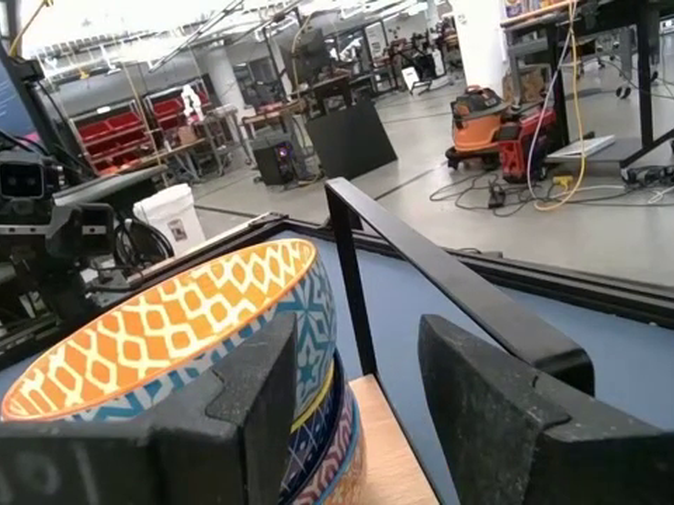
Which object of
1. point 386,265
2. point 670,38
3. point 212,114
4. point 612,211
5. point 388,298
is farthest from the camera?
point 212,114

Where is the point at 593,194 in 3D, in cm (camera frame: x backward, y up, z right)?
(-285.5, 35.8, 156.9)

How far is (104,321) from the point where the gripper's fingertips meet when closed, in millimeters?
147

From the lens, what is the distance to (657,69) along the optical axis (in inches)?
117.80

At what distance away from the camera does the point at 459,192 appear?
360.8 centimetres

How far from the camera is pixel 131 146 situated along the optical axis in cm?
533.2

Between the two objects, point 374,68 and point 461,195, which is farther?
point 374,68

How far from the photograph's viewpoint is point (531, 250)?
2.459m

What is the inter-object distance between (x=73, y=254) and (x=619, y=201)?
9.535 ft

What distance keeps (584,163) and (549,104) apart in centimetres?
53.4

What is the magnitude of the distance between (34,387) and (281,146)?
5758mm

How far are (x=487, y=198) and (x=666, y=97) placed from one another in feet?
4.110

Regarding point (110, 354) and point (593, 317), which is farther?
point (593, 317)

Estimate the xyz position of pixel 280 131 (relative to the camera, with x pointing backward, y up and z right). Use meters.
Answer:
(-5.737, 1.531, -0.722)

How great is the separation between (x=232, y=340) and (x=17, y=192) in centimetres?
52.3

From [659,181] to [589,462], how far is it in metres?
3.285

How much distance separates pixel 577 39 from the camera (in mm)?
2726

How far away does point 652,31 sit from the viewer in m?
2.706

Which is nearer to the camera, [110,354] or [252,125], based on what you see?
[110,354]

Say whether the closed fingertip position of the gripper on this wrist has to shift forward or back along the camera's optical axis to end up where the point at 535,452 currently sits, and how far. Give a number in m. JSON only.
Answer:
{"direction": "back", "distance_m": 0.051}

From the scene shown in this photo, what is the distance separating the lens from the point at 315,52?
5.381 metres

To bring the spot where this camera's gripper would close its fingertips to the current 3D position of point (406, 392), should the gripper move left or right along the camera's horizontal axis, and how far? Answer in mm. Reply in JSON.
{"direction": "right", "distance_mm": 46}

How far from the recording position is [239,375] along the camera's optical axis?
2.86 inches

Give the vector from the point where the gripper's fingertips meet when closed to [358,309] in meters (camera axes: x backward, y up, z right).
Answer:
(-0.184, -0.017, 0.008)

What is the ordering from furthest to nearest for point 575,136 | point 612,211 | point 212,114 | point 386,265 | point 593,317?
point 212,114 → point 575,136 → point 612,211 → point 386,265 → point 593,317

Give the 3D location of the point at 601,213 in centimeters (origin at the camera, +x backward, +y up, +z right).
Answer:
(-260.8, 21.7, 147.9)

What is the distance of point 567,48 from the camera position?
2788 millimetres
